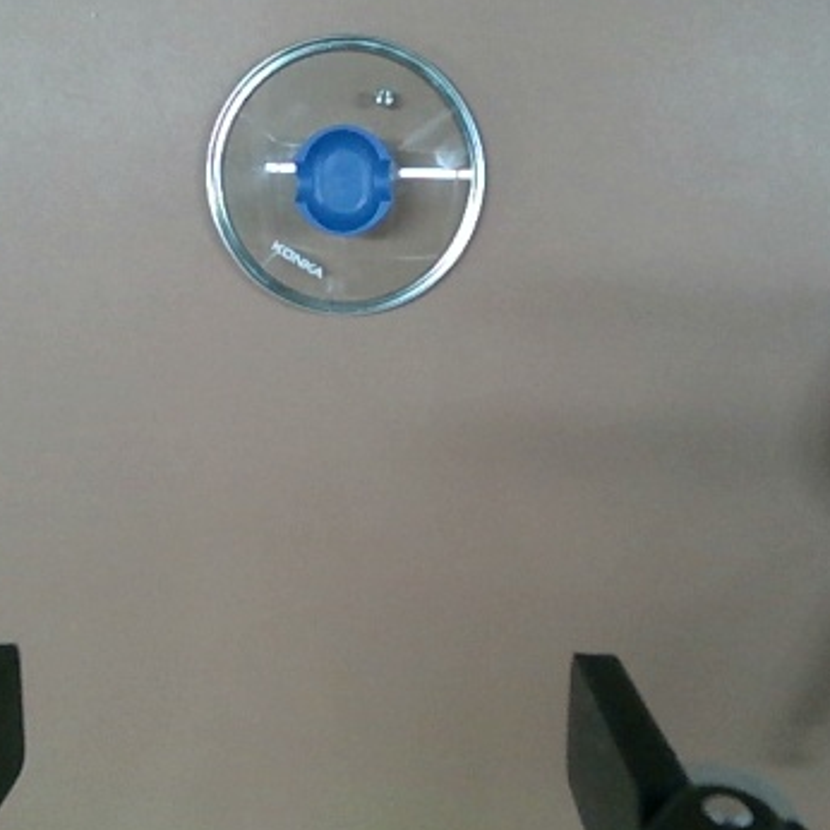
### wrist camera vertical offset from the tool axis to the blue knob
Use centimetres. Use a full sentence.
In the tool frame, the blue knob's up/down displacement from the approach line is 13.7 centimetres up.

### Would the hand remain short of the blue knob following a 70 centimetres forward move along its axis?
No

